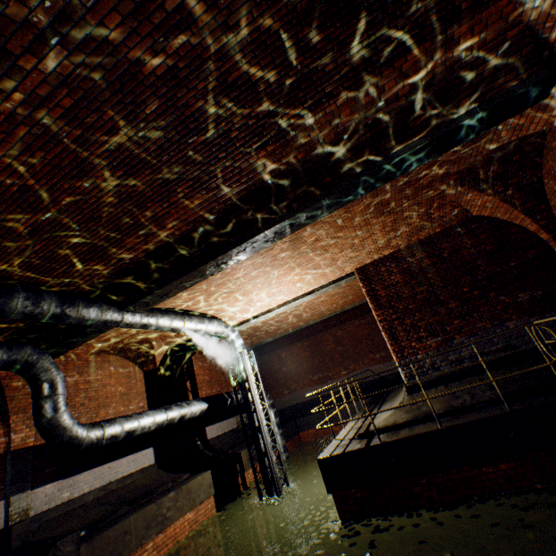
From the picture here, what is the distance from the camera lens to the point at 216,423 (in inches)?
558

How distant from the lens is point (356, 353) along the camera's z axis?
1834 centimetres

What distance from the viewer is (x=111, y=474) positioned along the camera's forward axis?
29.7ft

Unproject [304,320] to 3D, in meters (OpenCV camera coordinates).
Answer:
(1.35, 2.18, 14.72)

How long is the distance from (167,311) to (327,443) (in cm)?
1275

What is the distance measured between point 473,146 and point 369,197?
2.09 m

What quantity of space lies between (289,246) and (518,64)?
15.9 ft

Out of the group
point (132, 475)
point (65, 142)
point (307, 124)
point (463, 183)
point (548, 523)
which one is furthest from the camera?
point (132, 475)

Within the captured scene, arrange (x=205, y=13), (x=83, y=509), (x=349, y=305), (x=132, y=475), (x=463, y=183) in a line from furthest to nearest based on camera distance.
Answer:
1. (x=349, y=305)
2. (x=132, y=475)
3. (x=83, y=509)
4. (x=463, y=183)
5. (x=205, y=13)

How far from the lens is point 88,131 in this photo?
10.4 ft

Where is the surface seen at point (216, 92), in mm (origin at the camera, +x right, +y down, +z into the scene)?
(-699, -2118, 3252)

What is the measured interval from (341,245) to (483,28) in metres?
5.19

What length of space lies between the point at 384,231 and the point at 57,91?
7.48m

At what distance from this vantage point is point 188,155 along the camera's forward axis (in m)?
3.90

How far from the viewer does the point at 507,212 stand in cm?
762

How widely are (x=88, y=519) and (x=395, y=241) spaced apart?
36.8ft

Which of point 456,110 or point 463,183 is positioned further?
point 463,183

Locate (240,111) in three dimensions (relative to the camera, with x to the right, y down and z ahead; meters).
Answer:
(-0.46, -2.07, 3.55)

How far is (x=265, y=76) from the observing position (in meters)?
3.26

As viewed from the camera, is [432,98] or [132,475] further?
[132,475]

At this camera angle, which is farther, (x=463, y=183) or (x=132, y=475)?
(x=132, y=475)

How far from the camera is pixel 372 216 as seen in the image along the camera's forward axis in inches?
283

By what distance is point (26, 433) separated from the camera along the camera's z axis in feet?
24.5
